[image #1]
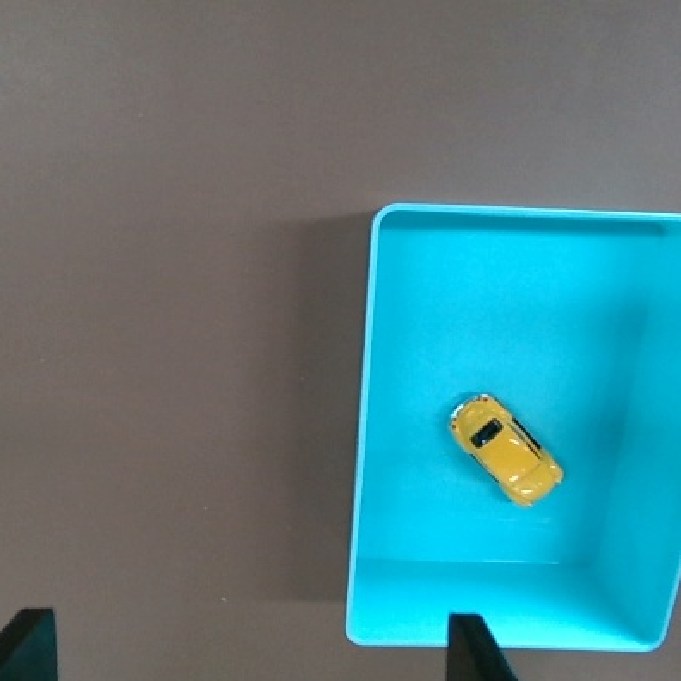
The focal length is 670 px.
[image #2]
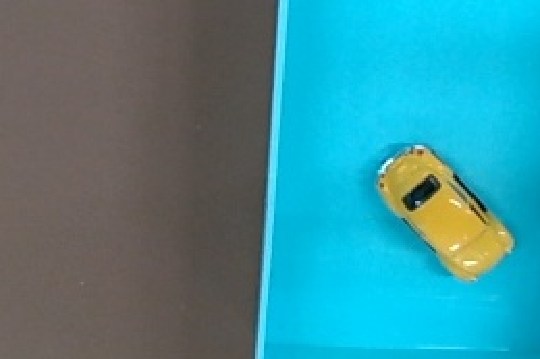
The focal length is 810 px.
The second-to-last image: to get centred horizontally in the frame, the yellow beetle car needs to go left.
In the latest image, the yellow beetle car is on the right.
